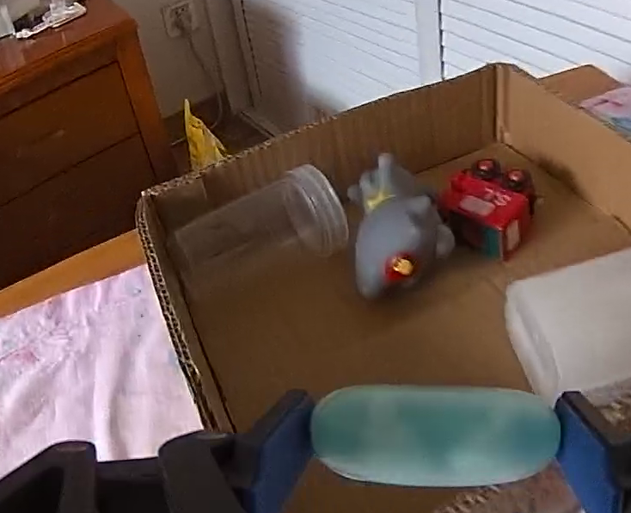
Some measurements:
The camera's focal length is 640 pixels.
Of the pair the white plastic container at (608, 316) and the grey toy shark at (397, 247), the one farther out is the grey toy shark.
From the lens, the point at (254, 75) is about one hundred fifty-five centimetres away.
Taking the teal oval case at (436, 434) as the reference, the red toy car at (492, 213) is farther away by twenty-one centimetres.
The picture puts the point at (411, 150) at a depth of forty-one centimetres.
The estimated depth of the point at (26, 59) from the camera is ninety-seven centimetres.
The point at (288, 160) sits thirty-eight centimetres from the camera.
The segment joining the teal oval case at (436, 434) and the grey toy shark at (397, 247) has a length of nineteen centimetres.
